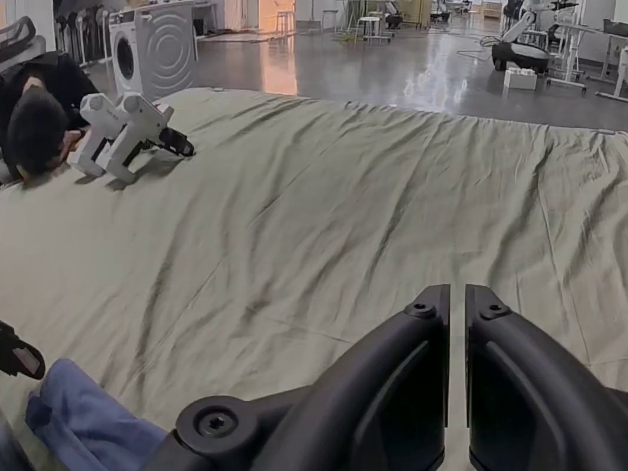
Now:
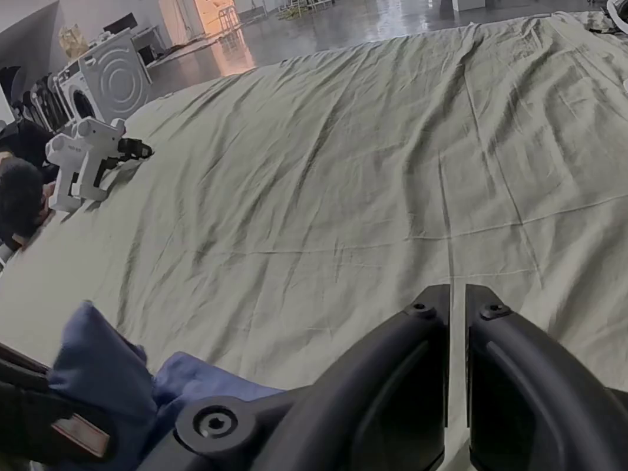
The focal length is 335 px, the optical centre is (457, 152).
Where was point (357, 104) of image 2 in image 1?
[431, 187]
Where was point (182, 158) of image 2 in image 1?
[231, 179]
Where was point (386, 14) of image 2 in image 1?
[432, 66]
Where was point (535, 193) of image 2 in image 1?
[603, 335]
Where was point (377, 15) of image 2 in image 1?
[425, 66]
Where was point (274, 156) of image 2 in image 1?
[341, 221]
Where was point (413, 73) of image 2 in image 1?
[488, 168]
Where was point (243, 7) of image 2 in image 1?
[301, 16]
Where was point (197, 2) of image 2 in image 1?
out of view
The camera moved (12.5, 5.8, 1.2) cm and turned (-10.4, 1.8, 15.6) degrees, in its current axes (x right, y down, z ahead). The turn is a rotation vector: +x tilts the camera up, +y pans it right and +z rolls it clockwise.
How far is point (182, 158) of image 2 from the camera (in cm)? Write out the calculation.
Same point in image 1: (231, 179)
Lens distortion: too large to triangulate
Depth ≈ 53.4 cm
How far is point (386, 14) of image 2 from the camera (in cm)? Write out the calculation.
Same point in image 1: (432, 66)
Lens distortion: too large to triangulate
Depth ≈ 370.3 cm
